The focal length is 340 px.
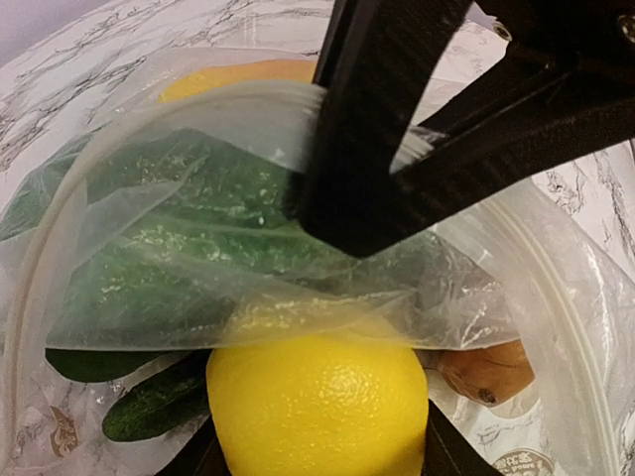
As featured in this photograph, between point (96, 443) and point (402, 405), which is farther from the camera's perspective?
point (96, 443)

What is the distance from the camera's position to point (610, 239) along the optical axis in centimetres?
20.4

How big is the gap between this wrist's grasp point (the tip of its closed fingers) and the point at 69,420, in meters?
0.123

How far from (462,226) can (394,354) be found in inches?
1.41

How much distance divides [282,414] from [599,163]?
0.368m

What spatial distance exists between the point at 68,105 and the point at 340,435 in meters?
0.299

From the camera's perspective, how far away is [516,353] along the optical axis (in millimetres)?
95

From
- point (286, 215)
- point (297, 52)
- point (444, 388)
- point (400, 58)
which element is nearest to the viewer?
point (400, 58)

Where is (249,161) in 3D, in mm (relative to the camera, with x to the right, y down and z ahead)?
(-11, -13, 49)

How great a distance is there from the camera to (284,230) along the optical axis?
0.058 meters

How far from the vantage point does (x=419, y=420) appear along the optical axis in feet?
0.239

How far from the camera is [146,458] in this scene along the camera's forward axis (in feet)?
0.358

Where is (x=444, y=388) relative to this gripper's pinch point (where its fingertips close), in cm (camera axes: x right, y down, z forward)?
(5.5, 1.3, 4.5)

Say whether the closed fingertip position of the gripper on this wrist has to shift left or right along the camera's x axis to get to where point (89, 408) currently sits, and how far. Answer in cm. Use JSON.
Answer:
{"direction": "left", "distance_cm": 10.7}

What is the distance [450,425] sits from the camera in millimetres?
73

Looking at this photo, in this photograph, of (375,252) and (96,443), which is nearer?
(375,252)

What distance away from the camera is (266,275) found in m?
0.064

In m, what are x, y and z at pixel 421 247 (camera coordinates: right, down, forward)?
(0.019, 0.001, 0.063)

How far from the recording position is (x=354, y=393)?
68 mm

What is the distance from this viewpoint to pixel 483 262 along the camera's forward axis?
0.207 ft

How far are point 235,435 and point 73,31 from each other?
18.25 inches

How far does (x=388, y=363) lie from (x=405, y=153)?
5.0cm

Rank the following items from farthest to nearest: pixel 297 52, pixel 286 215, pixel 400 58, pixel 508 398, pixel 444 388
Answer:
1. pixel 297 52
2. pixel 444 388
3. pixel 508 398
4. pixel 286 215
5. pixel 400 58

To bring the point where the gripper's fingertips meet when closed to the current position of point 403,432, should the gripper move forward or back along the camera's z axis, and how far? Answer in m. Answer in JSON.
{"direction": "back", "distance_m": 0.024}

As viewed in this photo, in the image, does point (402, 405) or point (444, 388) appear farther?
point (444, 388)

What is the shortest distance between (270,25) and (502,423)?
37.1 cm

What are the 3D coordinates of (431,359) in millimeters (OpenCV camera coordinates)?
(50, 53, 144)
